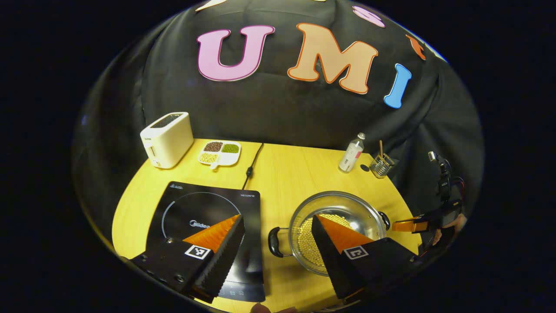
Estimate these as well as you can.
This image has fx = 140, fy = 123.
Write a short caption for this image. A gripper reaches over a tabletop cooking setup.
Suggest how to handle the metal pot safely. Hold it by its black side handles and keep it level so that nothing spills.
Is the black induction cooktop at x=204, y=217 at a shallower depth than the cream toaster at x=167, y=139? Yep.
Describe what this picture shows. A fisheye view from a gripper shows a wooden table with a white toaster, a sectioned tray of food, a black cooktop, a bottle and a metal pot, in front of a black curtain with colourful letters on it.
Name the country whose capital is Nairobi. Kenya
